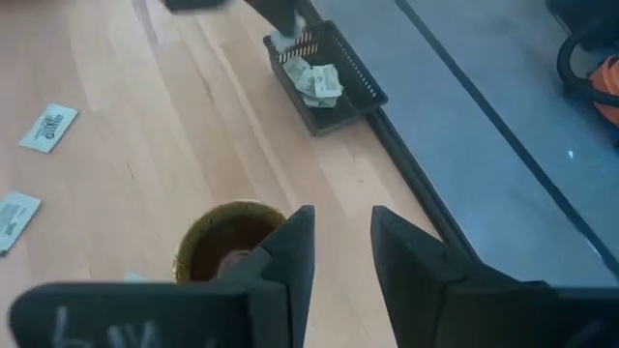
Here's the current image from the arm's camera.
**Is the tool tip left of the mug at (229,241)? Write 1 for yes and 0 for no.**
0

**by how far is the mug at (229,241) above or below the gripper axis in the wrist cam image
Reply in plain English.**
On the wrist cam picture, the mug at (229,241) is away from where the fingers aim, vertically, by 12.1 centimetres down.

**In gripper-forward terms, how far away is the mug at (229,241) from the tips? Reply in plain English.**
The approach depth from the fingertips to the mug at (229,241) is about 17.3 centimetres.

